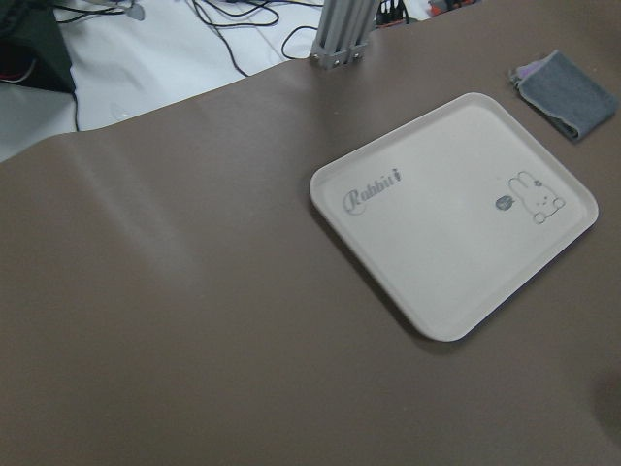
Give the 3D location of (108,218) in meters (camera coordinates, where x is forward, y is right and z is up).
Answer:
(0.421, -0.189, 0.015)

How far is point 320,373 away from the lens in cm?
39.7

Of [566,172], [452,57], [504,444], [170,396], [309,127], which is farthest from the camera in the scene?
[452,57]

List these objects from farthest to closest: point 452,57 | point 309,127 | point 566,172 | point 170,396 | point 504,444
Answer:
point 452,57, point 566,172, point 309,127, point 504,444, point 170,396

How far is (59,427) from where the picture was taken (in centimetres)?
34.0

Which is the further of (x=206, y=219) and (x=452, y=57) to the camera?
(x=452, y=57)

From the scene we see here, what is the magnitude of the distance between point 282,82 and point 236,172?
143 millimetres

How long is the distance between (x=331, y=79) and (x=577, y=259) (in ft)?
1.178

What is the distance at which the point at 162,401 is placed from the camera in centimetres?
36.2

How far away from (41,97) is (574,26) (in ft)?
2.667

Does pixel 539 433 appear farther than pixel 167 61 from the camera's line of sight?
No

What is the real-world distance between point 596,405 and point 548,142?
329 mm

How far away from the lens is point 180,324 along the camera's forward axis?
392 millimetres

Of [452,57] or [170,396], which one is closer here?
[170,396]

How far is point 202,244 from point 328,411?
7.47 inches

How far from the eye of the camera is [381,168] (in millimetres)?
513

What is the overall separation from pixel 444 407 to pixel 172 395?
0.779 feet

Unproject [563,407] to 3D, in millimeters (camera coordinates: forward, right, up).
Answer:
(429, 240, -164)

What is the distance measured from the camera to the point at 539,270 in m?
0.489

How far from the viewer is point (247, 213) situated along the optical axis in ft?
1.492

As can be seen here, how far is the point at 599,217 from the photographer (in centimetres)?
54.9

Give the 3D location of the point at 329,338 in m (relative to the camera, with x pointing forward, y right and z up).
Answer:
(0.413, 0.017, -0.094)

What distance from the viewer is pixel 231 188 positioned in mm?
463
